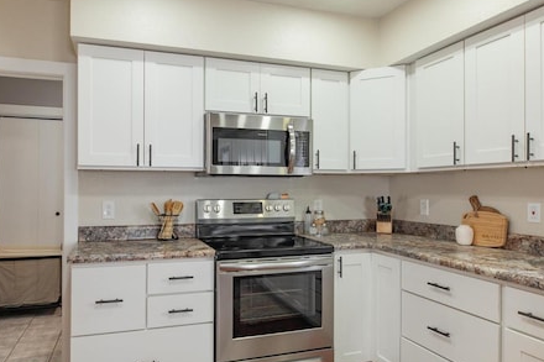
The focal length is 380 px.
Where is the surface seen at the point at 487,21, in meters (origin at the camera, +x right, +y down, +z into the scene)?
(1.16, -0.86, 2.16)

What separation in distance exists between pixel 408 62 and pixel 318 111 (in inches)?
28.2

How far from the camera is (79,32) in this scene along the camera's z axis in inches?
85.0

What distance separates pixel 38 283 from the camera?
3.61 metres

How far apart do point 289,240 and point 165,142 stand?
3.54 ft

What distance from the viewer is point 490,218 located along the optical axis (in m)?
2.47

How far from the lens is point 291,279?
237 centimetres

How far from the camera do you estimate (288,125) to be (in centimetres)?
266

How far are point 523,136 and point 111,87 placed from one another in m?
2.33

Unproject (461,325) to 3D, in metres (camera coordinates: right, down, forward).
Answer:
(0.95, 0.73, 1.98)

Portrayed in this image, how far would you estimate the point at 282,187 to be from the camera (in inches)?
120

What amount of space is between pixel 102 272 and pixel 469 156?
222 centimetres

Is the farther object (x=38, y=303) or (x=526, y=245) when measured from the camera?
(x=38, y=303)

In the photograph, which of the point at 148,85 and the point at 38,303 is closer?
the point at 148,85

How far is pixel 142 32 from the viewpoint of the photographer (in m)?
2.29

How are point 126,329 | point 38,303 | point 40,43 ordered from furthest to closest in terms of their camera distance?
point 38,303 → point 40,43 → point 126,329

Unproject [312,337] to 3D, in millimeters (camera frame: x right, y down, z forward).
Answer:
(245, 983, 2387)

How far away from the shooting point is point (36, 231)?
3.92m

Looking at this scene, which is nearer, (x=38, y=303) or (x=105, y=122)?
(x=105, y=122)

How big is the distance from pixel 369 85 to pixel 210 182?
1.38 m

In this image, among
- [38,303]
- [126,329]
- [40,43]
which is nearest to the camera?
[126,329]

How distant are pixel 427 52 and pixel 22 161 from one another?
13.0 ft

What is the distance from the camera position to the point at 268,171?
8.57 feet
